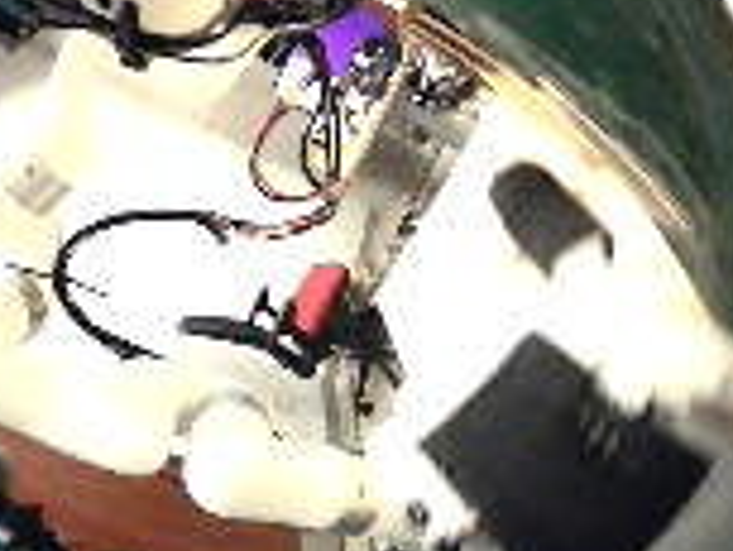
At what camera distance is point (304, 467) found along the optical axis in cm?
34.4

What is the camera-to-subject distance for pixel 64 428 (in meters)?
0.268

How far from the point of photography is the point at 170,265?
216.6cm

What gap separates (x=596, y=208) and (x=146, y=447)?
0.515 m

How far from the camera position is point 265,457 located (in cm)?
32.4

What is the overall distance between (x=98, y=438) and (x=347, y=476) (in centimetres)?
24.6

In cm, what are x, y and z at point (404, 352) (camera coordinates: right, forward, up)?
(6.1, 58.7, -12.0)

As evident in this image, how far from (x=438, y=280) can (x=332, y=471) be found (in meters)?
0.325

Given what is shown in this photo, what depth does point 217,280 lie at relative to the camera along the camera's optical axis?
7.573 feet

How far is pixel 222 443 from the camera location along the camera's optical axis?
322 mm

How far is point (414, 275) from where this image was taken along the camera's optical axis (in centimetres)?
65.1

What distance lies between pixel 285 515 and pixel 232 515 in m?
0.050

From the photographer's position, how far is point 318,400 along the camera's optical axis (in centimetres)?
238.5

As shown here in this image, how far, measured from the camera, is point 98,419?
11.41 inches

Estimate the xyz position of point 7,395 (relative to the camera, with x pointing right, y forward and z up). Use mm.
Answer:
(-307, 230, -133)

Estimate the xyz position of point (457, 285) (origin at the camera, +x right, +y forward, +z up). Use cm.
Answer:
(13.0, 53.5, -1.6)
